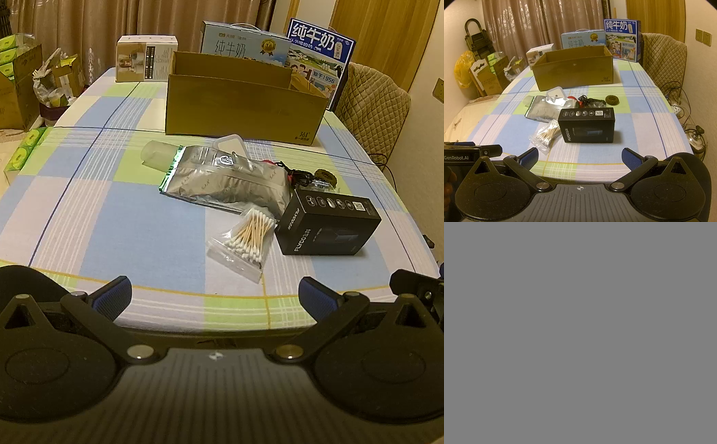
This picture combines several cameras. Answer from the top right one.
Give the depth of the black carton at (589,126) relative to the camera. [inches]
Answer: It's about 11.1 inches away.
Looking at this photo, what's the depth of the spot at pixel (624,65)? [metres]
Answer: The camera is 0.678 metres from the spot at pixel (624,65).
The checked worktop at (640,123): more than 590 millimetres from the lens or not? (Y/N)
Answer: N
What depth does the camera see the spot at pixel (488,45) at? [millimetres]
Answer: Close to 1441 millimetres.
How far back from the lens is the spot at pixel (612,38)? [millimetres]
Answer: 687 millimetres.
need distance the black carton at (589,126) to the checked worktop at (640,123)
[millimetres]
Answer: That's roughly 170 millimetres.
